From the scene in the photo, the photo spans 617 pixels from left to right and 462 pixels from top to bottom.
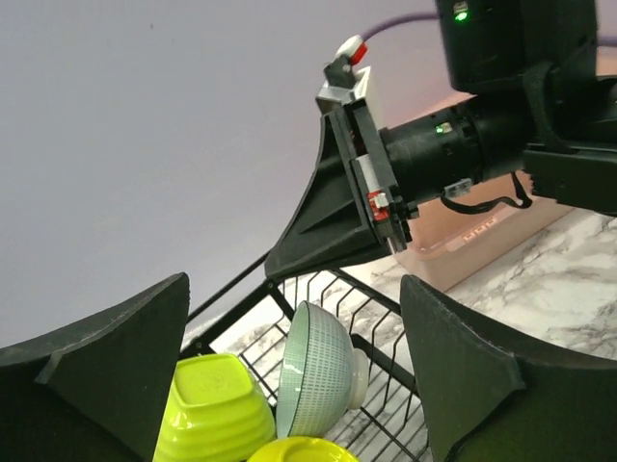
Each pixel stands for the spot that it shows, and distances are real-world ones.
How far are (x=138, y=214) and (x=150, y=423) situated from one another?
1.876 ft

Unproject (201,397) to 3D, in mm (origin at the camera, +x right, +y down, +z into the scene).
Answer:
(-83, 122, 283)

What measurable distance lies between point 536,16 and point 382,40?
48.0 centimetres

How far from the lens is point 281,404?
0.306 meters

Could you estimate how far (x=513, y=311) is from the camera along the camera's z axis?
0.549 m

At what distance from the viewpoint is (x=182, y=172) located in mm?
613

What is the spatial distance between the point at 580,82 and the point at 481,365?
0.643 ft

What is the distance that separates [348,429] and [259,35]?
57.3 centimetres

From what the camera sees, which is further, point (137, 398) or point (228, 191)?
point (228, 191)

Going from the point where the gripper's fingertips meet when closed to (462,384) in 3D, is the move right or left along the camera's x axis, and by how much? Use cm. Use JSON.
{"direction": "right", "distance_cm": 4.3}

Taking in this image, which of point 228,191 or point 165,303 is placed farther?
point 228,191

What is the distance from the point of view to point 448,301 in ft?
0.369

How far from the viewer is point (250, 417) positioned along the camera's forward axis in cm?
28.3

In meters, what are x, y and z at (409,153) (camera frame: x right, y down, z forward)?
(0.061, -0.051, 0.235)

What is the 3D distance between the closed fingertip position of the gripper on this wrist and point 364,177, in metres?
0.107

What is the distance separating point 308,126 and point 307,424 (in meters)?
0.496

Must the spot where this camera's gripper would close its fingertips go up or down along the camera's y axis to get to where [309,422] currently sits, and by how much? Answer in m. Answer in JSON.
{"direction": "down", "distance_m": 0.110}

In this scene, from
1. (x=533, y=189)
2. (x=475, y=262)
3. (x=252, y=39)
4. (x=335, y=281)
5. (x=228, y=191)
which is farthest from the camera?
(x=335, y=281)

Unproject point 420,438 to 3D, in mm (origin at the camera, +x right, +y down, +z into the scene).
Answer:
(136, 253, 467)

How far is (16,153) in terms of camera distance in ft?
1.720

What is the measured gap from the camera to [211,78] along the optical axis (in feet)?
1.832

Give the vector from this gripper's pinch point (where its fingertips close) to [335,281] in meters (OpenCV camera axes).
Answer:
(0.053, 0.069, 0.577)

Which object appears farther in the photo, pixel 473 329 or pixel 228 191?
pixel 228 191

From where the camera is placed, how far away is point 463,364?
88 millimetres

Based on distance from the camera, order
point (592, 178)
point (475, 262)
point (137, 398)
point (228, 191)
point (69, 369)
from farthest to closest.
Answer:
point (228, 191) > point (475, 262) > point (592, 178) > point (137, 398) > point (69, 369)

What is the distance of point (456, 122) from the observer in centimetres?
23.1

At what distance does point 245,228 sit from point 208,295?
0.161 m
